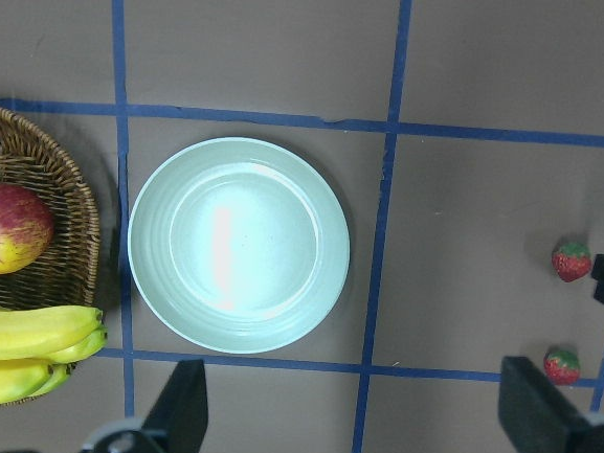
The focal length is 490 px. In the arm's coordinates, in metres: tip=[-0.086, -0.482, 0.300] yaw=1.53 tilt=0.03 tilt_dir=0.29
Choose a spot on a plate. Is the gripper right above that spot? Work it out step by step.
Plate: at (238, 234)
Going straight down, the gripper lands at: (334, 218)
Offset right in the image ≈ -0.087 m
Offset up in the image ≈ -0.016 m
Image right, in the arm's axes = (cos(yaw), sin(yaw)) = (cos(1.53), sin(1.53)) = (0.041, 0.999)
Image up, in the arm's axes = (-sin(yaw), cos(yaw)) = (-0.999, 0.041)
Move = offset right * image right + offset up * image up = -0.087 * (0.041, 0.999) + (-0.016) * (-0.999, 0.041) = (0.012, -0.088) m
Goal = tip + move = (-0.086, -0.482) + (0.012, -0.088) = (-0.074, -0.570) m
Distance to move = sqrt(0.012^2 + (-0.088)^2) = 0.089 m
Lined up (within 0.02 m)? 0.089 >= 0.02, so no
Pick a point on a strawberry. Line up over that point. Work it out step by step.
Strawberry: at (571, 261)
Going straight down, the gripper lands at: (334, 218)
Offset right in the image ≈ 0.210 m
Offset up in the image ≈ -0.040 m
Image right, in the arm's axes = (cos(yaw), sin(yaw)) = (cos(1.53), sin(1.53)) = (0.041, 0.999)
Image up, in the arm's axes = (-sin(yaw), cos(yaw)) = (-0.999, 0.041)
Move = offset right * image right + offset up * image up = 0.210 * (0.041, 0.999) + (-0.040) * (-0.999, 0.041) = (0.049, 0.208) m
Goal = tip + move = (-0.086, -0.482) + (0.049, 0.208) = (-0.037, -0.274) m
Distance to move = sqrt(0.049^2 + 0.208^2) = 0.214 m
Lined up already (within 0.02 m)? 0.214 >= 0.02, so no
